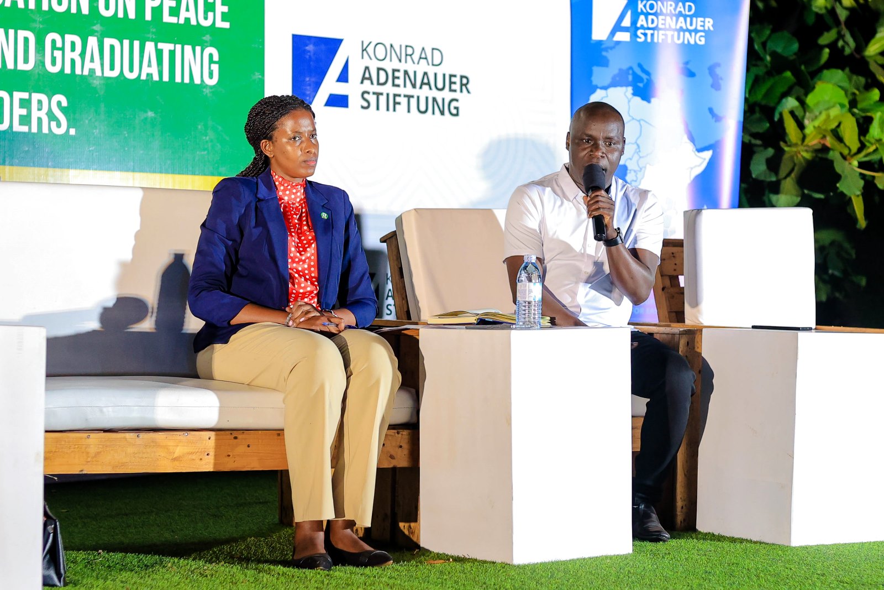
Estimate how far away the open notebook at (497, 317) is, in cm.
521.1
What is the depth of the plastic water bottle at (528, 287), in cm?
524.2
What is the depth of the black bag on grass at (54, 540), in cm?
433.2
